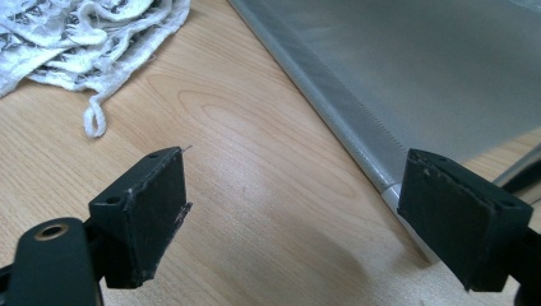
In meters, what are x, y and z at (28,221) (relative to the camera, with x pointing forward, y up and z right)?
(0.124, -0.031, -0.108)

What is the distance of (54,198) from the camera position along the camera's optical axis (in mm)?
131

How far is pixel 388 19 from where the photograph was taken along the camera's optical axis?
248 millimetres

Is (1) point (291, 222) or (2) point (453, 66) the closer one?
(1) point (291, 222)

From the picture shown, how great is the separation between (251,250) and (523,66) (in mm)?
243

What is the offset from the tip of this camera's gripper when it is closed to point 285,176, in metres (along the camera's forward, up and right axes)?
(0.030, -0.006, -0.001)

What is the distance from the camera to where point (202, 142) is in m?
0.155

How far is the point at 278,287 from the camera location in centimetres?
11.0

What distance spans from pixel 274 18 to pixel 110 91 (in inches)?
5.88

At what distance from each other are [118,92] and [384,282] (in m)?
0.184

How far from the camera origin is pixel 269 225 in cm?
12.6

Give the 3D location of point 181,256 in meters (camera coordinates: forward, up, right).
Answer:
(0.116, -0.044, -0.037)

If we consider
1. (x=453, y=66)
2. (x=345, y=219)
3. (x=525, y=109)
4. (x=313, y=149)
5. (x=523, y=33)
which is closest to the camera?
(x=345, y=219)

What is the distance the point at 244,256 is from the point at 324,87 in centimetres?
11.8

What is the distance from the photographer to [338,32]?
231mm

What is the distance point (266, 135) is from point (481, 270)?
0.114m

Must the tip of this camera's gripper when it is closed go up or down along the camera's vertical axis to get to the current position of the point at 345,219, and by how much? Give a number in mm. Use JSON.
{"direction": "down", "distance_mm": 25}

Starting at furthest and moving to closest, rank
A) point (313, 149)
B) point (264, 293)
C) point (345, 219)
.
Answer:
1. point (313, 149)
2. point (345, 219)
3. point (264, 293)

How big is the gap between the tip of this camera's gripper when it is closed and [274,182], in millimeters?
30

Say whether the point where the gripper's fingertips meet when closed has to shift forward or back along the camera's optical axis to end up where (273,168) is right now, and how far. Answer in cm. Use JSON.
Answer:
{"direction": "forward", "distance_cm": 3.3}

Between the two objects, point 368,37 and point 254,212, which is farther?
point 368,37

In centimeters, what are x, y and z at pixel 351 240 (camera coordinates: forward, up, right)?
(12.3, -3.9, 3.6)

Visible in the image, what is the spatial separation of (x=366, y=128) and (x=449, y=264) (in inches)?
3.94

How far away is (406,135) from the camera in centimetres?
16.1

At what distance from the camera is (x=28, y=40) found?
0.189 meters

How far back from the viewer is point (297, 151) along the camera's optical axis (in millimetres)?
153

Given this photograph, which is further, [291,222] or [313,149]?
[313,149]
